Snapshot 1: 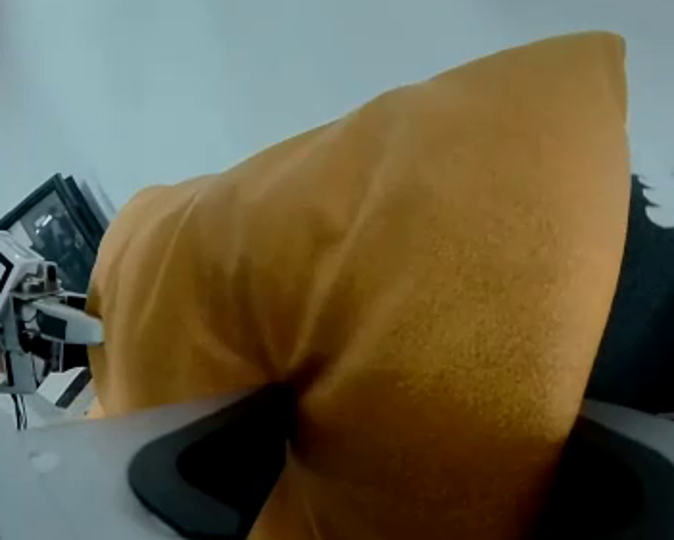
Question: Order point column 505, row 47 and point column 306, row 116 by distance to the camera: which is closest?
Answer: The nearer one is point column 505, row 47.

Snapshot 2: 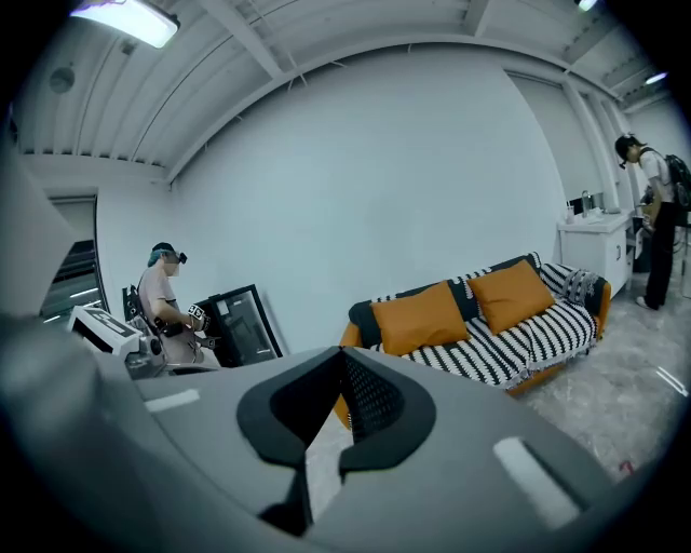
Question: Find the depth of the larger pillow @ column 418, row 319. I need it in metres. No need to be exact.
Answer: I'd estimate 0.87 m.

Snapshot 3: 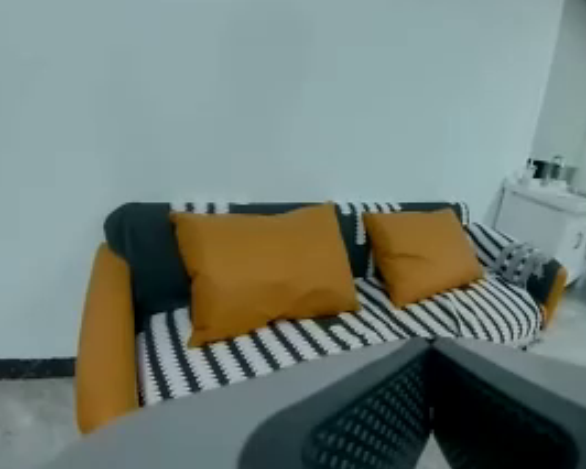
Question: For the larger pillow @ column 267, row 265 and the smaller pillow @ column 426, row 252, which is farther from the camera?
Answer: It's the smaller pillow.

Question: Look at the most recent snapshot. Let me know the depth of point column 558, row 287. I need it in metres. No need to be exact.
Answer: Close to 1.14 m.

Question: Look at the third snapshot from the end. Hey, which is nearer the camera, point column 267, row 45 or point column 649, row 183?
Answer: Looks like point column 649, row 183.

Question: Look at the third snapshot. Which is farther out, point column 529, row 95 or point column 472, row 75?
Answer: Point column 529, row 95 is farther.

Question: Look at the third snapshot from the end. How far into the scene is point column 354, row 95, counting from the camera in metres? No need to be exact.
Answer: I'd estimate 0.31 m.

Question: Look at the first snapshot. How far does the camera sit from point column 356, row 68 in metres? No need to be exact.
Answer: The camera is 0.29 m from point column 356, row 68.

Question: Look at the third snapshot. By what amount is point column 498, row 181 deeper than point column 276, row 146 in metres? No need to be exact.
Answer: Estimated 0.52 m.

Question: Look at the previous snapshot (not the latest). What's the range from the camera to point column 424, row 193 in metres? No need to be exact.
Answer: Approximately 0.97 m.

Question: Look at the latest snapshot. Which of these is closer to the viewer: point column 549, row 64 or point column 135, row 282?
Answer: It looks like point column 135, row 282 is nearer.

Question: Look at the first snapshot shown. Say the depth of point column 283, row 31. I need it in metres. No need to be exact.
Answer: Its depth is about 0.30 m.

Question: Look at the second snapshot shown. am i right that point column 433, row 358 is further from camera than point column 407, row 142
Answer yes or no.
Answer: no

